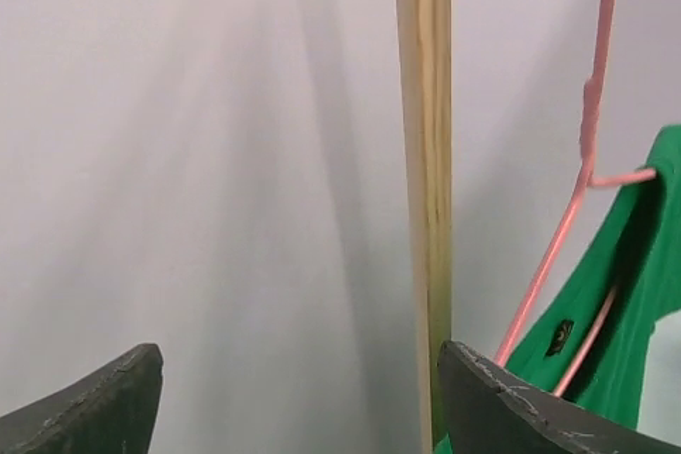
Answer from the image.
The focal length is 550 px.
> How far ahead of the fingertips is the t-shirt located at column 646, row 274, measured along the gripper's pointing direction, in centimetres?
12.2 cm.
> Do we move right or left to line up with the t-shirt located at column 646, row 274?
Right.
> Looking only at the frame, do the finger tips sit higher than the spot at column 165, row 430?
Yes.
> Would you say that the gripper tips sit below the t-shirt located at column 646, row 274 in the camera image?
Yes.
